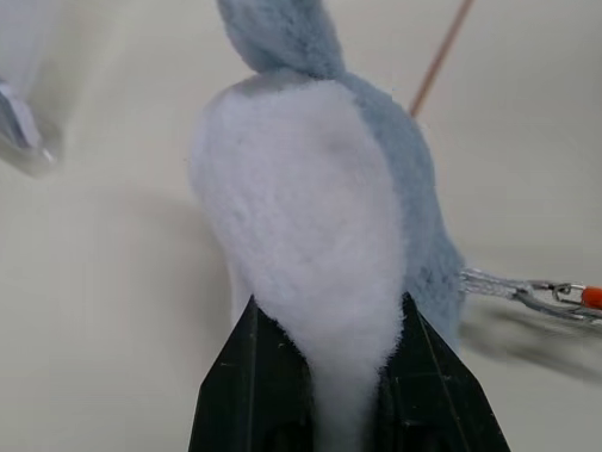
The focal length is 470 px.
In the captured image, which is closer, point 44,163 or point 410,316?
point 410,316

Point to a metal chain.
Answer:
(546,297)

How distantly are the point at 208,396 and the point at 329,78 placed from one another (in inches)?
2.06

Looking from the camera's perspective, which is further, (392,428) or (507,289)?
(507,289)

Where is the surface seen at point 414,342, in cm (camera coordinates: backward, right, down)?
(-6.7, 1.6, 1.7)

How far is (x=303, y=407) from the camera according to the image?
58 mm

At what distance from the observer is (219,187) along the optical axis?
0.076m

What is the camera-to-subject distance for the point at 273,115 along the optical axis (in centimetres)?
7.4

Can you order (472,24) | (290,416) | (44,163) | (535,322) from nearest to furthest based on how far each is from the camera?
(290,416) < (535,322) < (472,24) < (44,163)

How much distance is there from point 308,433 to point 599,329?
0.267 ft

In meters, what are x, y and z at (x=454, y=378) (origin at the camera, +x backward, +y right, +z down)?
(-0.064, 0.021, 0.021)

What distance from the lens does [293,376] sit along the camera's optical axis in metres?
0.061

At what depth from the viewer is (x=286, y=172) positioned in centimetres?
7.0

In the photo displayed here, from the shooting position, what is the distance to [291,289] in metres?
0.067

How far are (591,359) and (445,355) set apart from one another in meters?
0.060

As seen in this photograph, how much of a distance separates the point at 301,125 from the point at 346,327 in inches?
1.22

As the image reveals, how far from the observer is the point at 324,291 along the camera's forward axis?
2.61 inches

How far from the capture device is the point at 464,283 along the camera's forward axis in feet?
0.387
